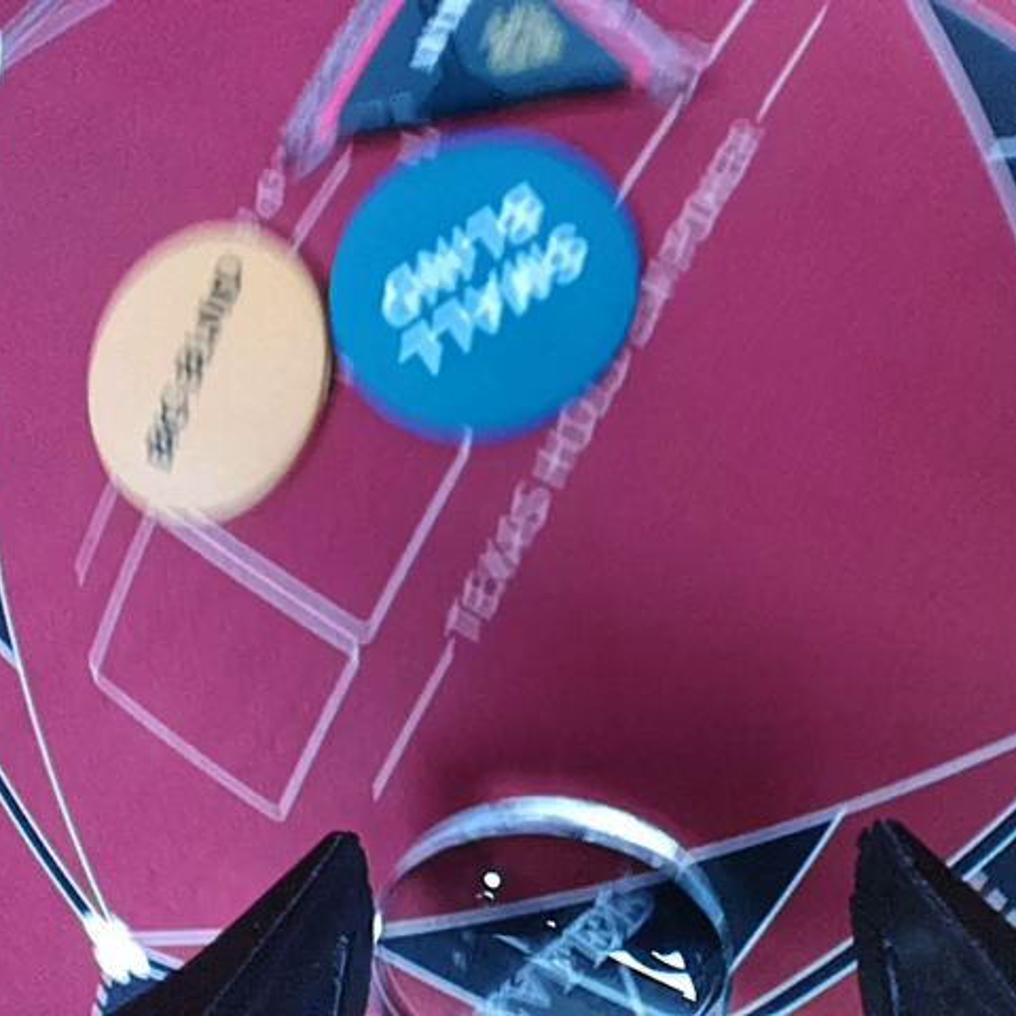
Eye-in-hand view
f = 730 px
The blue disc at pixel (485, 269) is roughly 49 mm across.
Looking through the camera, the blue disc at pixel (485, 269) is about 106 mm away.
